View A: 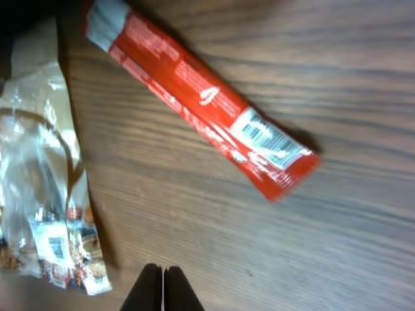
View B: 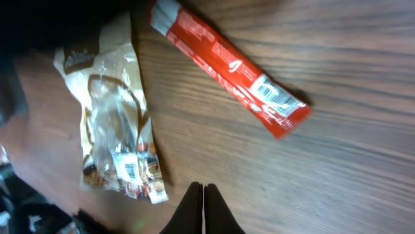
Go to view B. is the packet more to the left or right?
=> Left
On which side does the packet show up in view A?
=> Left
